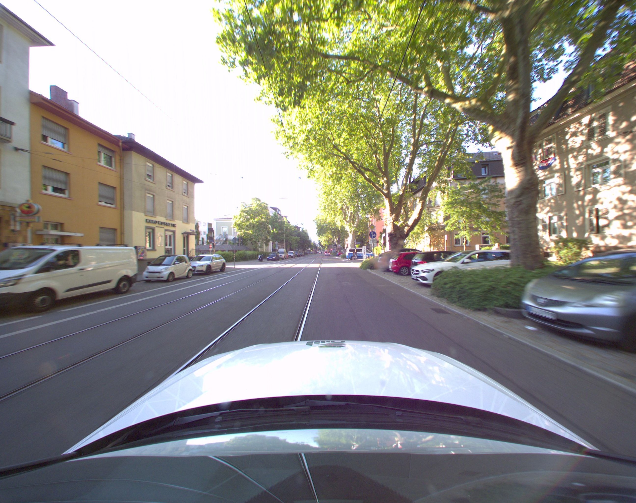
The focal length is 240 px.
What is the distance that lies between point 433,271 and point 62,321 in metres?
11.4

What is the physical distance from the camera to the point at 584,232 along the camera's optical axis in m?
15.9

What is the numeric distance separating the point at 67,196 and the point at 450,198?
118 ft

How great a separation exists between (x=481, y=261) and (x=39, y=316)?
14685 mm

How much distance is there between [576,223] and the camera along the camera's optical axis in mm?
16308

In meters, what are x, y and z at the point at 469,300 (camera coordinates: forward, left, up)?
(6.31, -3.90, -1.31)

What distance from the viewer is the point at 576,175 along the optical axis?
16204 mm

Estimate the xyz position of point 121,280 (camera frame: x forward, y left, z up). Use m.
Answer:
(10.13, 8.57, -1.27)

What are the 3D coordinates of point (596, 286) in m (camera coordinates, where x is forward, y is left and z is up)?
(3.75, -4.33, -0.56)

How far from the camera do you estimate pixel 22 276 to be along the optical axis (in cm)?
682

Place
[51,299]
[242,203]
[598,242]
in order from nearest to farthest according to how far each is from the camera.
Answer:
[51,299] → [598,242] → [242,203]

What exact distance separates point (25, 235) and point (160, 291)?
915 centimetres

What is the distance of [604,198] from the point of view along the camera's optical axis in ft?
48.1

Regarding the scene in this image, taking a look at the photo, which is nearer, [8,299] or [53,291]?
[8,299]

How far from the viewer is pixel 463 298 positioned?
21.7 ft

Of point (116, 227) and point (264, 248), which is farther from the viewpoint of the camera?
point (264, 248)

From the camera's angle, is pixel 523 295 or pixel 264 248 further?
pixel 264 248

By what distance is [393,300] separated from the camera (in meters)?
7.54

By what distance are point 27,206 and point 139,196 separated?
24.5 ft

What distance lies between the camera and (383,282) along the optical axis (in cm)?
1191

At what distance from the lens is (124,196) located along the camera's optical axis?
1862 centimetres

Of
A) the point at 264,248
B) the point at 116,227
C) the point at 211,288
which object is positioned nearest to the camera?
the point at 211,288

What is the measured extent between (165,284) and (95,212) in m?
8.91
